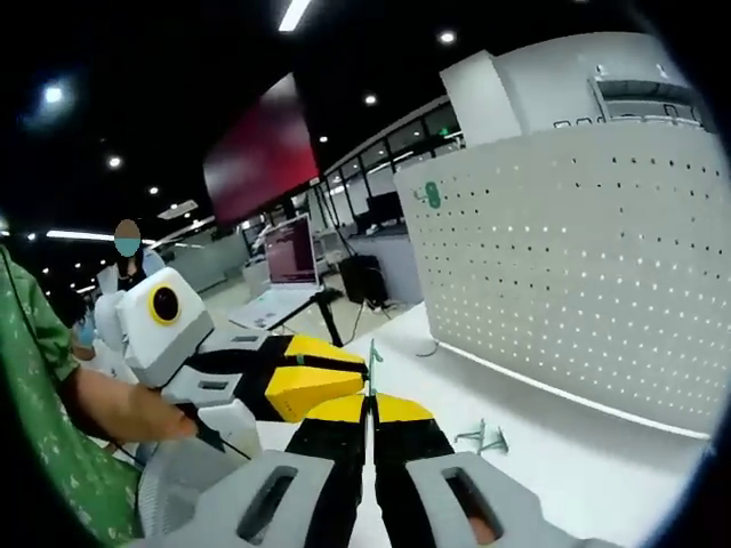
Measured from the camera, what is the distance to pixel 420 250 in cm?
44.8

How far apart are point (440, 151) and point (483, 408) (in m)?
4.01

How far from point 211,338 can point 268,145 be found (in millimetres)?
621

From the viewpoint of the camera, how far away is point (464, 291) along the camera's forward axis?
0.39 m

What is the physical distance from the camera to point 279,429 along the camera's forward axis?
372mm

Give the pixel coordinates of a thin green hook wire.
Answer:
(372, 360)

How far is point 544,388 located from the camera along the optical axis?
0.945 feet

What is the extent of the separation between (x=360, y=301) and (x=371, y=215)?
1075mm

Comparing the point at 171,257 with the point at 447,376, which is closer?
the point at 447,376

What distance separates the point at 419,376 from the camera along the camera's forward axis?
0.44 meters

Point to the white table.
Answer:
(594,451)

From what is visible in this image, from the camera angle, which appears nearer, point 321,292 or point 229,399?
point 229,399

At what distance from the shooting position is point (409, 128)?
142.92 inches

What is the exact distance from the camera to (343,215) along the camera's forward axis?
577.7 centimetres

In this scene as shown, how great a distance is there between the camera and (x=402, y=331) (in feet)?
2.01

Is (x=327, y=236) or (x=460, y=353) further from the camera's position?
(x=327, y=236)

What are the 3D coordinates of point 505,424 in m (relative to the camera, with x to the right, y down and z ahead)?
(0.198, 0.207, 0.266)

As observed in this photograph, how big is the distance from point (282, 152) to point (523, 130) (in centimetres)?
245.1

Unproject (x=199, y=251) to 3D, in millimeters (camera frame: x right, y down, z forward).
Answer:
(-4061, -735, 4685)
